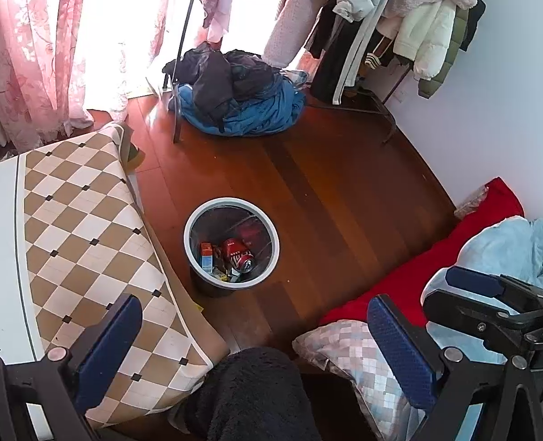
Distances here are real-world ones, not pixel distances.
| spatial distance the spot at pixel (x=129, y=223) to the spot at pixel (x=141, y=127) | 33.3 inches |
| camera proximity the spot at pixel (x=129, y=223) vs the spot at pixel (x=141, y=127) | The spot at pixel (x=129, y=223) |
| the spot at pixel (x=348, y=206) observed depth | 50.0 inches |
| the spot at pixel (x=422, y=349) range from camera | 2.9 inches |
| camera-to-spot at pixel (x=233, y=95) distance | 39.7 inches |
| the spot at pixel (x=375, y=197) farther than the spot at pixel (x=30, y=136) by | 25.4 inches |
